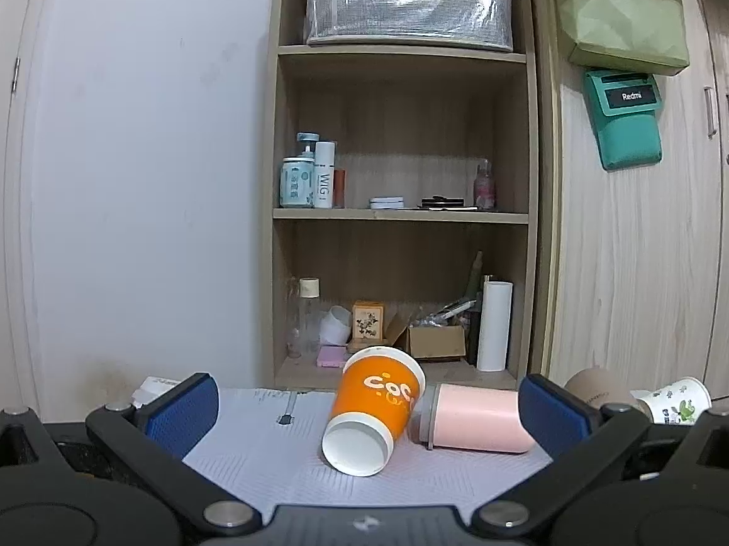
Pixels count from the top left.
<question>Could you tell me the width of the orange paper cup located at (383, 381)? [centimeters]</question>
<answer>Close to 7.0 centimeters.</answer>
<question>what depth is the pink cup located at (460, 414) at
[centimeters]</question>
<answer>Depth: 42.2 centimeters.</answer>
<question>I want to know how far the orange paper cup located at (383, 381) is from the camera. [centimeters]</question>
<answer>I'd estimate 44.1 centimeters.</answer>
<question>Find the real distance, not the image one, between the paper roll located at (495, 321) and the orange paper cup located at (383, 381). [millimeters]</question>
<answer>My estimate is 524 millimeters.</answer>
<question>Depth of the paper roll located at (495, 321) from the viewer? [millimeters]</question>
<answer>906 millimeters from the camera.</answer>
